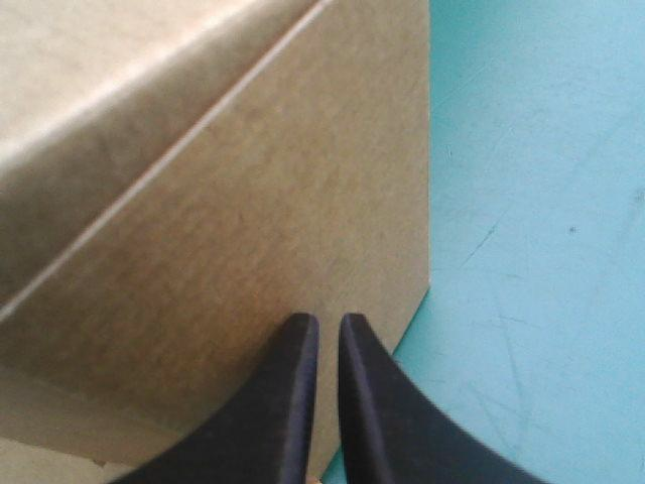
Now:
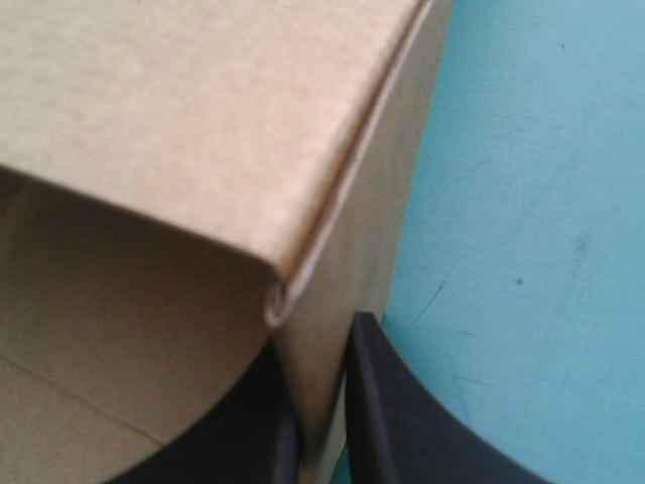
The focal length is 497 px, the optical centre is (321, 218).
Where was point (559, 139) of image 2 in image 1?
[622, 90]
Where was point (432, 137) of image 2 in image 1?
[489, 83]
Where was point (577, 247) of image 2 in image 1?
[634, 198]
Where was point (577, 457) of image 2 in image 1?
[622, 398]
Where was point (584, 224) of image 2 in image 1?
[642, 176]
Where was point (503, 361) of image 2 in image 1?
[551, 305]
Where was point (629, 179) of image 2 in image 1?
out of view
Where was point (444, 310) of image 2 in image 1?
[494, 253]
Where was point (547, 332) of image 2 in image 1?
[598, 279]
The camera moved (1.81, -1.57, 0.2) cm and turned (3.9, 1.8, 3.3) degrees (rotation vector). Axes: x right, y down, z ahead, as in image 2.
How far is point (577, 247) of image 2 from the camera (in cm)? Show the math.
Match in image 1: (634, 198)
Lens distortion: small
Corrected for the turn = (634, 198) rotated by (-3.9, -1.8, -3.3) degrees = (611, 215)
Parallax in x = 611 - 577 = 34 px
Pixels from centre = 611 - 321 = 290 px
Depth = (focal length * move right - pixels from centre * move ahead) / parallax = (497 * 1.81 - 290 * 0.2) / 34 = (899.57 - 58) / 34 = 841.57 / 34 = 24.8 cm
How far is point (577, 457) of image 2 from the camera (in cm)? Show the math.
Match in image 1: (622, 398)
Lens distortion: small
Corrected for the turn = (622, 398) rotated by (-3.9, -1.8, -3.3) degrees = (619, 416)
Parallax in x = 619 - 577 = 42 px
Pixels from centre = 619 - 321 = 298 px
Depth = (focal length * move right - pixels from centre * move ahead) / parallax = (497 * 1.81 - 298 * 0.2) / 42 = (899.57 - 59.6) / 42 = 839.97 / 42 = 20.0 cm
